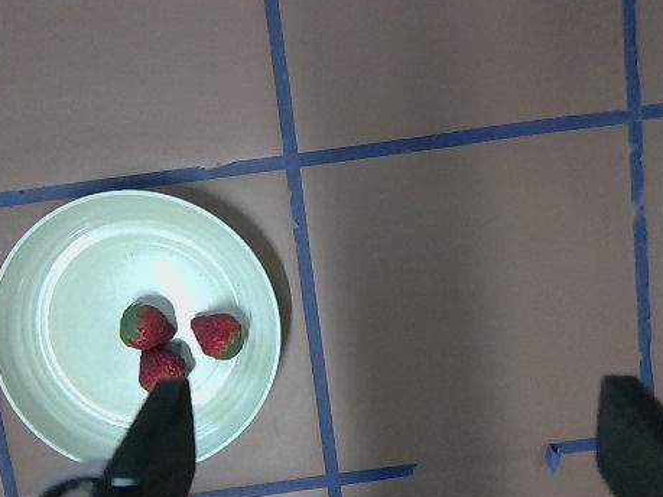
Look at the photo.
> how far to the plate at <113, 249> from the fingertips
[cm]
35.2 cm
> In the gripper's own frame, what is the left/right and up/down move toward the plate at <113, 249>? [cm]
17.8 cm left, then 3.4 cm down
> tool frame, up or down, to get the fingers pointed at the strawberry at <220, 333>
down
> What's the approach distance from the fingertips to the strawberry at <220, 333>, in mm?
279 mm
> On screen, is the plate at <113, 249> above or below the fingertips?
above
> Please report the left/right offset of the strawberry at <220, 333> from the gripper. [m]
0.102 m left
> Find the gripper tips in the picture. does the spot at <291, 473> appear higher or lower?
lower
